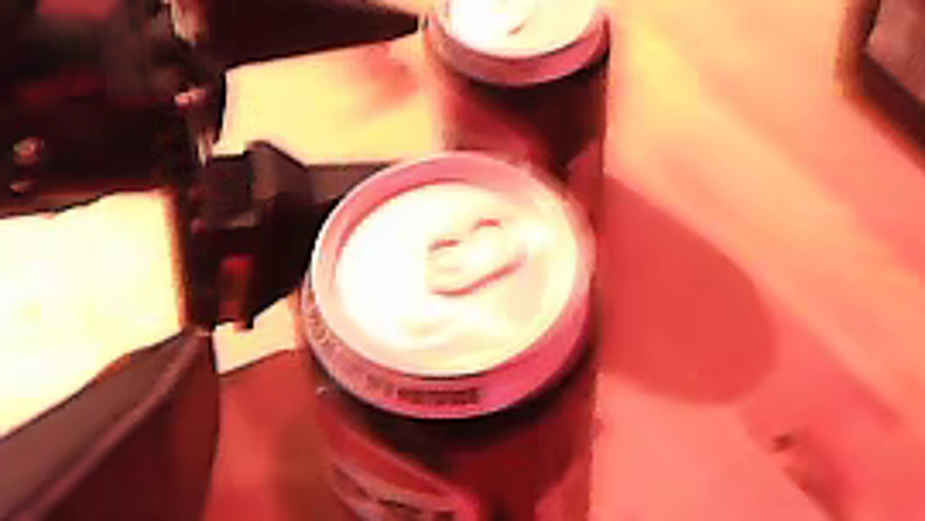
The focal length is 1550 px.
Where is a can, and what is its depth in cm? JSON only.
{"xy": [515, 32], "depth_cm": 51.7}
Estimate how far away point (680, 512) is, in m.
0.526
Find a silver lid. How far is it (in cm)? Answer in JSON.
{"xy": [447, 279], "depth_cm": 32.2}
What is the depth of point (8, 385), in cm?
54.9
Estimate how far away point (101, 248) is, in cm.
58.9
